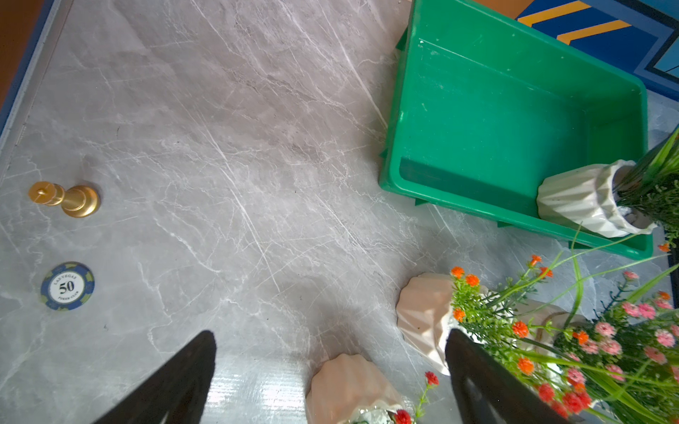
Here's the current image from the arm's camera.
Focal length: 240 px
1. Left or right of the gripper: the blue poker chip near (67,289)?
Horizontally, the blue poker chip near (67,289) is offset from the gripper to the left.
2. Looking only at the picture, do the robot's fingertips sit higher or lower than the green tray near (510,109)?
The robot's fingertips are lower in the picture.
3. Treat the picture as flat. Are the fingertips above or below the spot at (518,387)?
The fingertips appear above the spot at (518,387) in the picture.
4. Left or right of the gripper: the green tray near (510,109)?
Horizontally, the green tray near (510,109) is offset from the gripper to the right.
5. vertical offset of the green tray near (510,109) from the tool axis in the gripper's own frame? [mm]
For the arm to point straight at the green tray near (510,109), its up/down shift in the gripper's own frame is 51 mm up.
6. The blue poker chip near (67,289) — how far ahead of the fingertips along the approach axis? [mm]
The gripper's remaining advance to be level with the blue poker chip near (67,289) is 103 mm.
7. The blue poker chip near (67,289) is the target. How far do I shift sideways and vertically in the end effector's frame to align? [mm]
The in-plane displacement from the gripper axis to the blue poker chip near (67,289) amounts to 247 mm left and 74 mm down.
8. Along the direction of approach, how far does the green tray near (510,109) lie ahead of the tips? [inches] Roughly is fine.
Along the tool axis, the green tray near (510,109) sits beyond the tool tip by 13 in.
